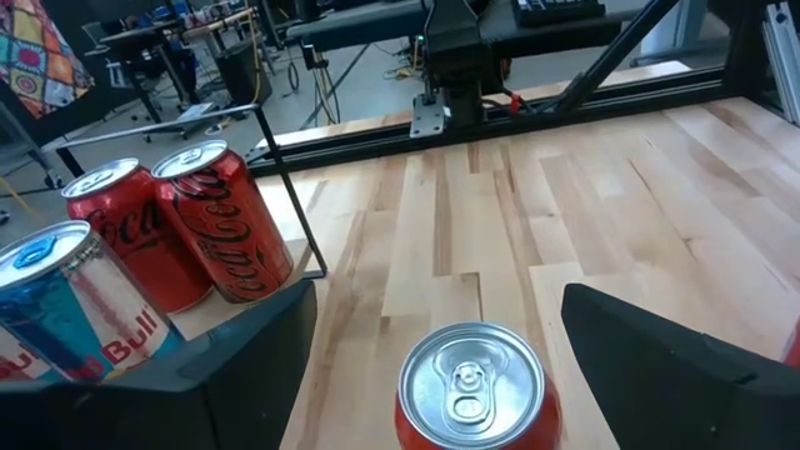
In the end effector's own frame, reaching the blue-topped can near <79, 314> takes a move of 160 mm left, 45 mm down and 64 mm forward.
